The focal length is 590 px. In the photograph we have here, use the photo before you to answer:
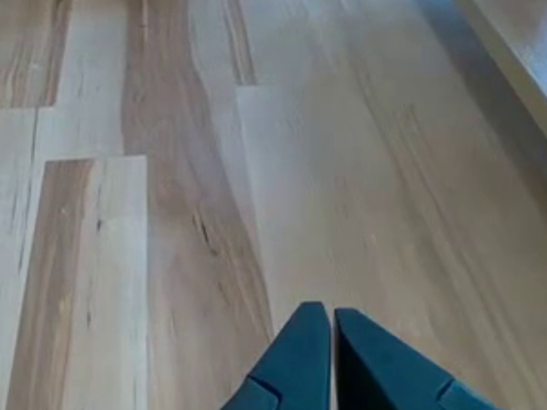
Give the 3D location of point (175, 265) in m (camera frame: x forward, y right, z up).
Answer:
(0.225, -0.037, -0.023)

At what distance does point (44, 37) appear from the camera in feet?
1.087

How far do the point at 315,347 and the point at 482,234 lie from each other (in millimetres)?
178

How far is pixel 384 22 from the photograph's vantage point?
1.165 feet

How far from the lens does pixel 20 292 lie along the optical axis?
0.702 feet

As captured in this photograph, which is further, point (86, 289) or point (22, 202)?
point (22, 202)

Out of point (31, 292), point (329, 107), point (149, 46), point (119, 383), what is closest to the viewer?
point (119, 383)

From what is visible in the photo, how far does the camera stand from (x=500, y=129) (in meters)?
0.289

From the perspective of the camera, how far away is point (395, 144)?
279 millimetres

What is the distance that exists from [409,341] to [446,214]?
0.067 m

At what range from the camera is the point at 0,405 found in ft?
0.606

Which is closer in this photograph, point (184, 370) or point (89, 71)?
point (184, 370)

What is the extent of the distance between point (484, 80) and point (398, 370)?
0.276 m

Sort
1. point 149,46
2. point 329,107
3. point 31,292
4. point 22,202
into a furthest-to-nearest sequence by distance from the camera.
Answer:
point 149,46 > point 329,107 > point 22,202 > point 31,292

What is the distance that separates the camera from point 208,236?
0.236m

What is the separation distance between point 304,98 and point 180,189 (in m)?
0.087

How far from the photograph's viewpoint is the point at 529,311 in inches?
8.48

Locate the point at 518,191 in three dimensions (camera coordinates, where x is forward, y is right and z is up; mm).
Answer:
(259, 109, 6)

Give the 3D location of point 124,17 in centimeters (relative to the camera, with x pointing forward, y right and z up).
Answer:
(34.8, -8.6, 10.9)

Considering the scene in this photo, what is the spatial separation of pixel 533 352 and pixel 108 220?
16.9cm

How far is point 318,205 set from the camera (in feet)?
0.817

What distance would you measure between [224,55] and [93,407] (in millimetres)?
205

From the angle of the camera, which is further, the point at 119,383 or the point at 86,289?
the point at 86,289
